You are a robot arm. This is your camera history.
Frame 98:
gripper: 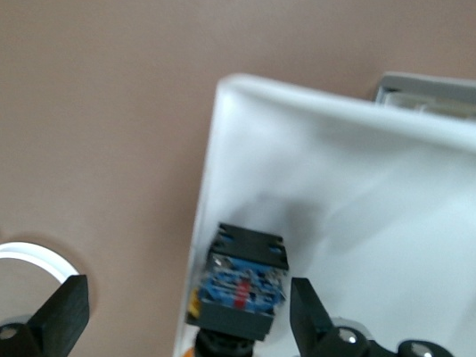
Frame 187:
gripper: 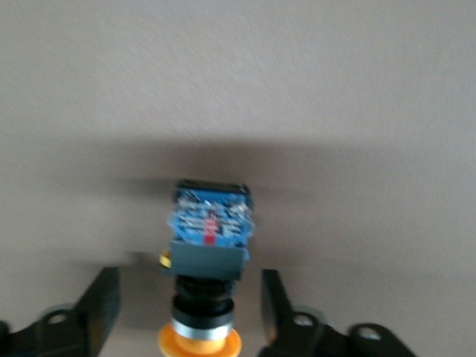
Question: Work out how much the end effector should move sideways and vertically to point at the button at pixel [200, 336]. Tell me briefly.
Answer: Translate 4mm right and 15mm down.

